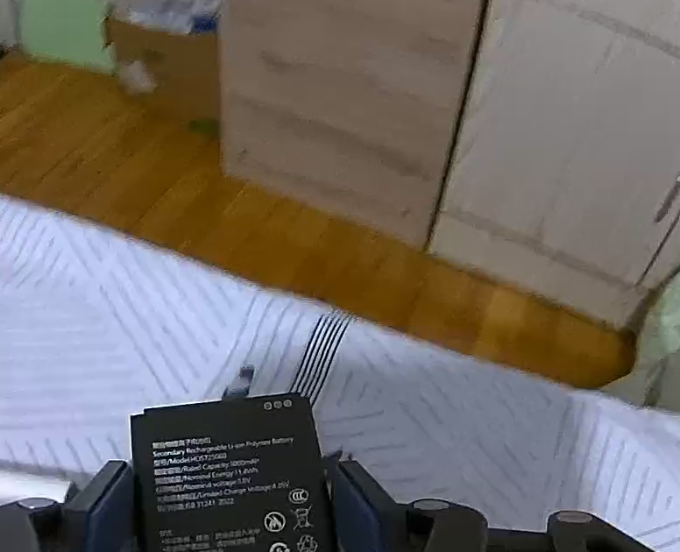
Estimate the distance that separates the surface at 555,501 and the black battery near 237,512. A rough figure will do.
Somewhere around 10 cm.
The surface at 255,456 and the surface at 646,487: which one is nearer to the camera?
Should be the surface at 255,456.
Which is more close to camera, the wooden cabinet near 343,30 or the surface at 151,286?
The surface at 151,286, it seems.
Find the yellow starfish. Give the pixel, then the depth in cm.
I don't see the yellow starfish anywhere in the frame.
